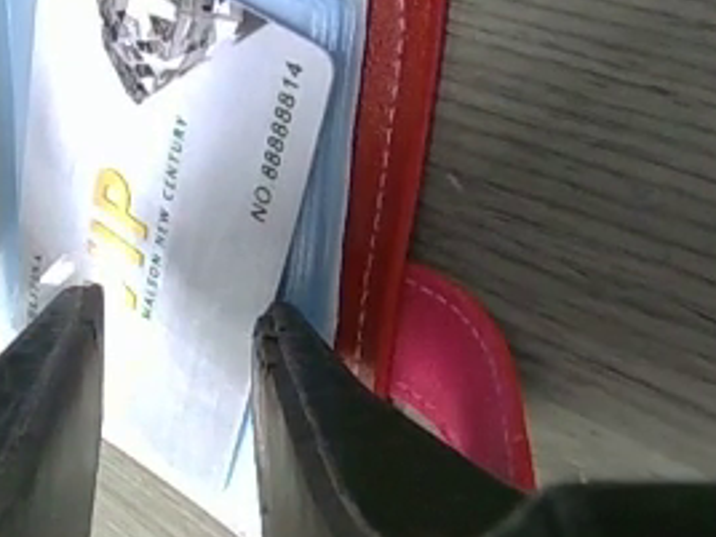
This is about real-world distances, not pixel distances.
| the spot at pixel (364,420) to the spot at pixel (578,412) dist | 44 millimetres. |
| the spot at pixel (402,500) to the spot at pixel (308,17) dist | 69 millimetres. |
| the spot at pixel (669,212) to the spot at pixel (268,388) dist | 47 millimetres. |
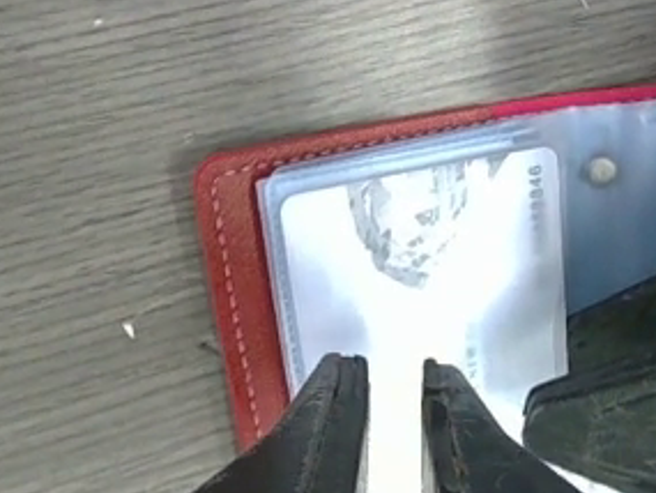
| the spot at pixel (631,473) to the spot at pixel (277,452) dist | 79 millimetres. |
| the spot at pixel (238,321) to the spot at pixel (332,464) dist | 73 millimetres. |
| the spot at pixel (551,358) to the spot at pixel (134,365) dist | 81 millimetres. |
